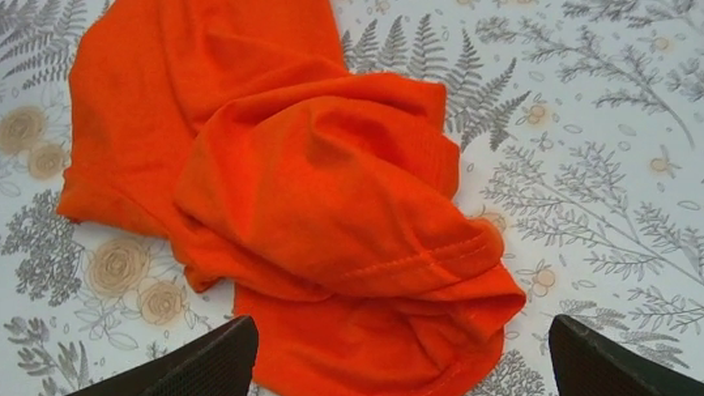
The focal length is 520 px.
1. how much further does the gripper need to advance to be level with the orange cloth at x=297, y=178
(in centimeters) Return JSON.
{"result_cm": 11.2}
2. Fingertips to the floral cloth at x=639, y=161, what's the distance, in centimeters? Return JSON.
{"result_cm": 21.9}
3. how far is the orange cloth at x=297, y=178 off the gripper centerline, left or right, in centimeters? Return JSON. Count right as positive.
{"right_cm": -5.3}
